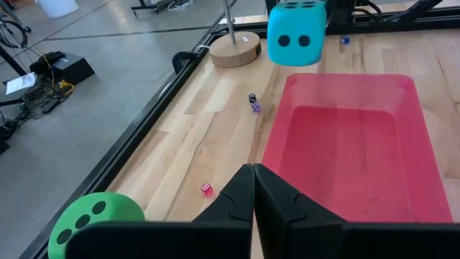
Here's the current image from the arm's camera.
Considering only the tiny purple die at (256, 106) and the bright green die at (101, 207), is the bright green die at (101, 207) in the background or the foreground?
the foreground
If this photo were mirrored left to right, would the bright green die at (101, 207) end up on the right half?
yes
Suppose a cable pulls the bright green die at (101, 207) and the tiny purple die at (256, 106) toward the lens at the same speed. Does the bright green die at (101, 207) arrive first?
yes
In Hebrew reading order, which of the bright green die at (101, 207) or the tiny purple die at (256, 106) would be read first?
the tiny purple die
